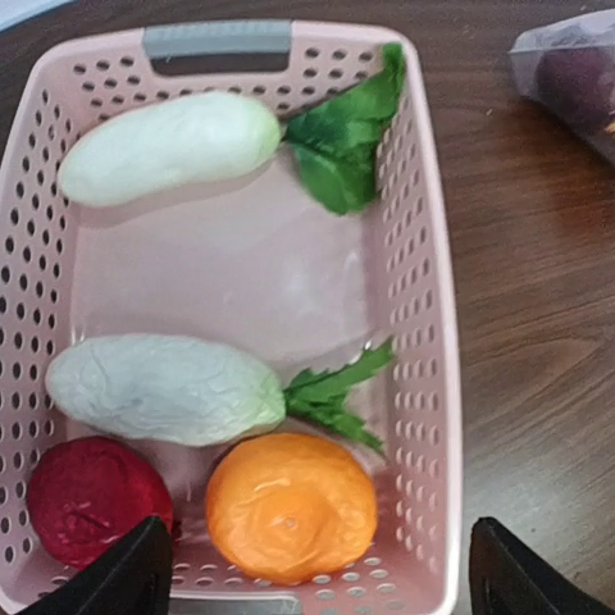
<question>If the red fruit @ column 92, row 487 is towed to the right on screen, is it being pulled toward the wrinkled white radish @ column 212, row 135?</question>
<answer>yes</answer>
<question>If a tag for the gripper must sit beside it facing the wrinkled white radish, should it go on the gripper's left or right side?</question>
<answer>left</answer>
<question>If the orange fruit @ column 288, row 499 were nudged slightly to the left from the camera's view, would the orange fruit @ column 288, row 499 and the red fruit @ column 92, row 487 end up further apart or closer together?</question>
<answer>closer together</answer>
